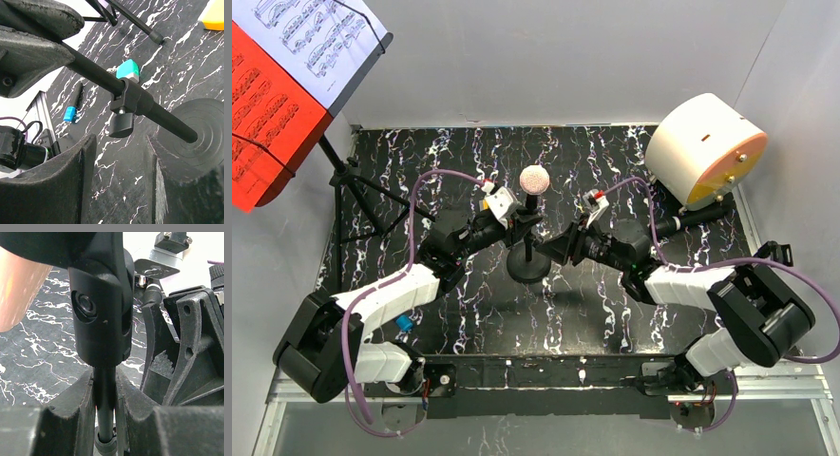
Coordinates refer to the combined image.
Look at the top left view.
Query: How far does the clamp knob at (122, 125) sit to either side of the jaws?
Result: 0.3 cm right.
